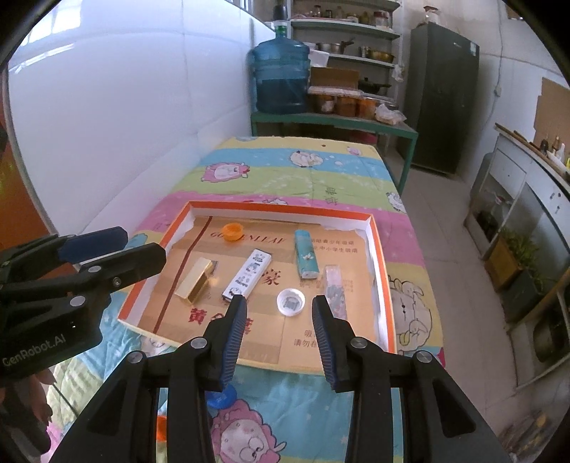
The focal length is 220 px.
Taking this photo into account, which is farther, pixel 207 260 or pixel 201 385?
pixel 207 260

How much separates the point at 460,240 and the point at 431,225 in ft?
0.756

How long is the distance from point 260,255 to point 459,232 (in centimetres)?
144.8

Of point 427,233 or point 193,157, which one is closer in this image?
point 193,157

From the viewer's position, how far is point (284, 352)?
0.674ft

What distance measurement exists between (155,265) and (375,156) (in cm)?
62.7

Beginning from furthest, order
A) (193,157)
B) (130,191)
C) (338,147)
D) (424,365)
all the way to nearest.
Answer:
(338,147)
(193,157)
(130,191)
(424,365)

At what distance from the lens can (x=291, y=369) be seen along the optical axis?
0.179 m

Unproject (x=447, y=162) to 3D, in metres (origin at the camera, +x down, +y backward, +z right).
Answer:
(-0.787, -1.573, 1.607)

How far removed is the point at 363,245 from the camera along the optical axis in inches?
12.08

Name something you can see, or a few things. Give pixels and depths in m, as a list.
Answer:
- shallow cardboard tray (381,256): 0.255 m
- gold box (196,281): 0.246 m
- narrow white-and-blue patterned box (247,276): 0.256 m
- white cap (290,302): 0.239 m
- teal box (306,254): 0.281 m
- orange cap (232,232): 0.324 m

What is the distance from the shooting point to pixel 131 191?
1.097ft

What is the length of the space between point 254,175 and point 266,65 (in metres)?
0.723

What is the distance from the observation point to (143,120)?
12.46 inches

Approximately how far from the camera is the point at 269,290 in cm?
25.7

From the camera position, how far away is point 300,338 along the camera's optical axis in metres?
0.217

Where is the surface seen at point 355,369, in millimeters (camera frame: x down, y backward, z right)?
(46, -68, 27)

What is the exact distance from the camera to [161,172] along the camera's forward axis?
413 millimetres
